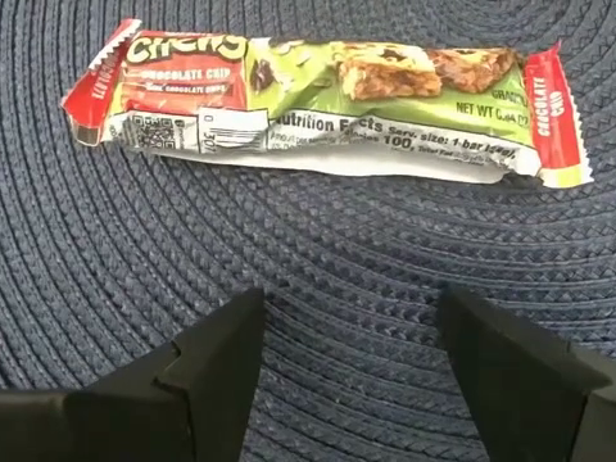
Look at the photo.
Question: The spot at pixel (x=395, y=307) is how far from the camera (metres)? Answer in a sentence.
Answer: The spot at pixel (x=395, y=307) sits 0.109 m from the camera.

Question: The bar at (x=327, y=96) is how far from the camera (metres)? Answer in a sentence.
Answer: The bar at (x=327, y=96) sits 0.103 m from the camera.

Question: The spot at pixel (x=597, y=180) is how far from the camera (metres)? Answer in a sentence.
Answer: The spot at pixel (x=597, y=180) sits 0.110 m from the camera.

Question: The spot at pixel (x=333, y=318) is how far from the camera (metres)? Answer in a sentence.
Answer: The spot at pixel (x=333, y=318) sits 0.110 m from the camera.

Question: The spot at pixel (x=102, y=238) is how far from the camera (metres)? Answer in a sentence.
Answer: The spot at pixel (x=102, y=238) sits 0.120 m from the camera.

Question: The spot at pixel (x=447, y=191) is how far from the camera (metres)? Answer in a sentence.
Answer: The spot at pixel (x=447, y=191) sits 0.113 m from the camera.

